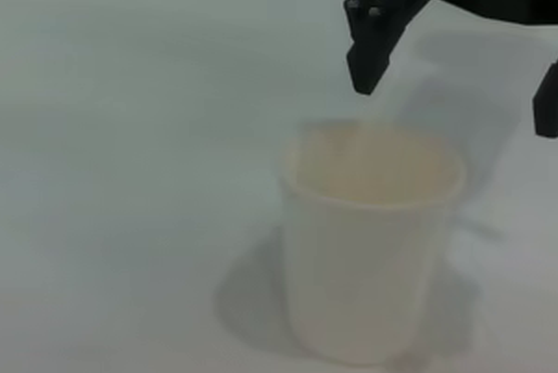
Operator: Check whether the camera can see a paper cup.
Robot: Yes.
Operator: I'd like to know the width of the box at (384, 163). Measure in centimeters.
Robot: I can't see the box here.
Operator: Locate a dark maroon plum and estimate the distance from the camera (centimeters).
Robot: I don't see any dark maroon plum in this image.
